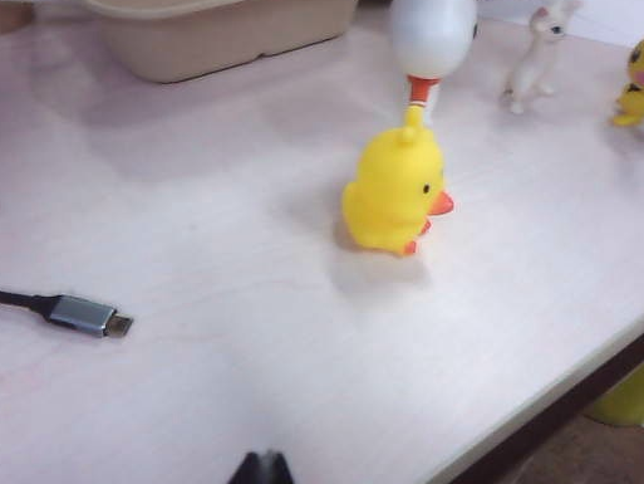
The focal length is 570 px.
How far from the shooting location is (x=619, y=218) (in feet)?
0.860

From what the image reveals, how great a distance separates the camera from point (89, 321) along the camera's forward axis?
0.206 m

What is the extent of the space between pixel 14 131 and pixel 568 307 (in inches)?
10.87

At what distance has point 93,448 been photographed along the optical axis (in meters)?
0.181

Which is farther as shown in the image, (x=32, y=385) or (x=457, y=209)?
(x=457, y=209)

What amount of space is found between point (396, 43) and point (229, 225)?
105 mm

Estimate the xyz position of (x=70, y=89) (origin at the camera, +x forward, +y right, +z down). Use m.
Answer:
(0.322, -0.141, -0.085)

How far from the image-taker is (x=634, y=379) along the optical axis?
2.941ft

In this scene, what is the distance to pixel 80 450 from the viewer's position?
0.180 meters

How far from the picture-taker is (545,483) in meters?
0.900

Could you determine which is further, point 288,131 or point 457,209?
point 288,131

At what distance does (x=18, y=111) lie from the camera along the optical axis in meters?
0.307

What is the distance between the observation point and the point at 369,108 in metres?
0.318

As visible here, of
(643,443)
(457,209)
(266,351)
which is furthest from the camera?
(643,443)

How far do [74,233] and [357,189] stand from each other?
0.122 meters

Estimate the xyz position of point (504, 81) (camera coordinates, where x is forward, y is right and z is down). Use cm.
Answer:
(34.3, 10.9, -9.6)

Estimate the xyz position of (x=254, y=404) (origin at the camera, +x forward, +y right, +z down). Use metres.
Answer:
(0.193, -0.023, 0.055)

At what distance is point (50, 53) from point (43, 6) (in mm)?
66

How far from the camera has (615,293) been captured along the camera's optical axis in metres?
0.231

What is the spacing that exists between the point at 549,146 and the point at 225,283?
0.185 metres

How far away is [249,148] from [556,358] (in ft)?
0.566

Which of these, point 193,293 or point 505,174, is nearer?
point 193,293

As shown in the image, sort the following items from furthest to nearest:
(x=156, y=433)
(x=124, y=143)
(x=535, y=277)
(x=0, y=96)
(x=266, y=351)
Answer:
(x=0, y=96)
(x=124, y=143)
(x=535, y=277)
(x=266, y=351)
(x=156, y=433)
